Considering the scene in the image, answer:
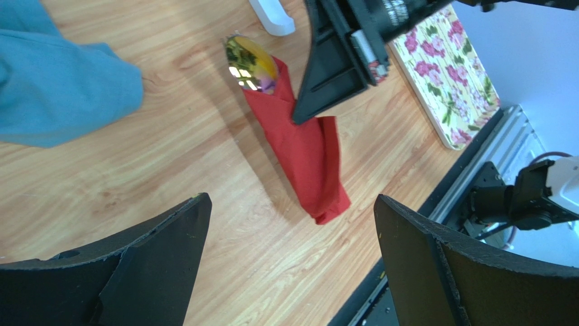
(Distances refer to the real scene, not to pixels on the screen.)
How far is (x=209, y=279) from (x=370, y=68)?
26.7cm

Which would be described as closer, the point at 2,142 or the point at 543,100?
the point at 2,142

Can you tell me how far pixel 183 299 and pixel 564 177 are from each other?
0.475 metres

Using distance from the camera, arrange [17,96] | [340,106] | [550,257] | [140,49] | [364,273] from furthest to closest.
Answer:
[550,257], [340,106], [364,273], [140,49], [17,96]

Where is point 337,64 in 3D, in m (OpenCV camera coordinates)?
(0.041, -0.094, 0.273)

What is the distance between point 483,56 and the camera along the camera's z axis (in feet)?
2.174

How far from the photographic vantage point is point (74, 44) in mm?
267

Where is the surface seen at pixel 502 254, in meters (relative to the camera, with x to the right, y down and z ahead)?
(0.058, 0.024, 0.080)

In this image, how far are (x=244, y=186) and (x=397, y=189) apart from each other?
0.812 feet

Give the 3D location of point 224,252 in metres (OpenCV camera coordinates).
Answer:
(-0.077, 0.096, 0.326)

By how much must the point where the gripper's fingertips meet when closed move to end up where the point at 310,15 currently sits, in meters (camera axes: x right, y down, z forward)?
(0.015, -0.148, 0.101)

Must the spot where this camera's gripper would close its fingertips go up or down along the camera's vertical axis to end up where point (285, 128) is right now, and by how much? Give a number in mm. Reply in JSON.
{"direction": "up", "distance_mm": 57}

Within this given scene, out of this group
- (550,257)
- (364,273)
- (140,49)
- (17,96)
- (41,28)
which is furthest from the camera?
(550,257)

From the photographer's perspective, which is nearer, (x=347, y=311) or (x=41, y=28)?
(x=41, y=28)

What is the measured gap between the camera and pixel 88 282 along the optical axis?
0.204ft

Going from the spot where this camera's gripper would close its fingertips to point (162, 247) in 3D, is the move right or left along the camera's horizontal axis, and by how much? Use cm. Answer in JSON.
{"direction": "left", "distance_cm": 4.3}

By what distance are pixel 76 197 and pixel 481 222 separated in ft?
1.932

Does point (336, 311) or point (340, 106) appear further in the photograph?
point (340, 106)

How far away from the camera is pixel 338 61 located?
27.2 centimetres

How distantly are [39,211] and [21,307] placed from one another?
10.88 inches

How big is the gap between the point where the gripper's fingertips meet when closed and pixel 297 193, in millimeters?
177

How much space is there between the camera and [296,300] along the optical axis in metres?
0.355

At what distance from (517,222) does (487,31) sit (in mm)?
433

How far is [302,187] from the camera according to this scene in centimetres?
32.2

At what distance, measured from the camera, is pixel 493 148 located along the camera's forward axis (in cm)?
59.3

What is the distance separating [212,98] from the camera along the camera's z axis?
0.348m

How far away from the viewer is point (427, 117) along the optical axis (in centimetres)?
51.9
